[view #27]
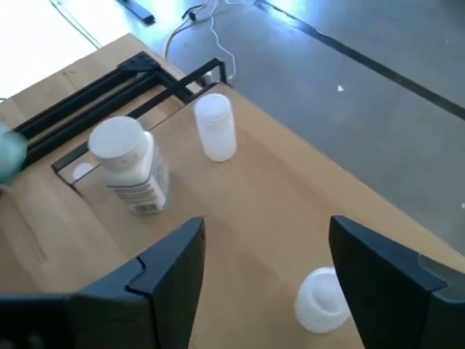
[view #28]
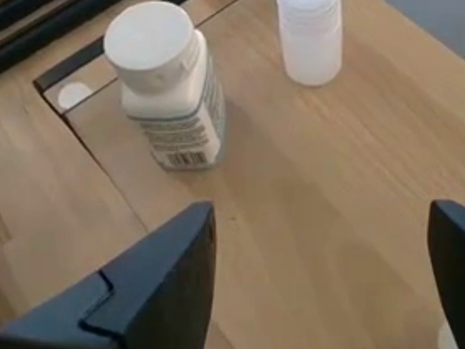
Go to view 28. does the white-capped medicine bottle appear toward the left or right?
left
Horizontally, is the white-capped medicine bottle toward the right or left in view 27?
left
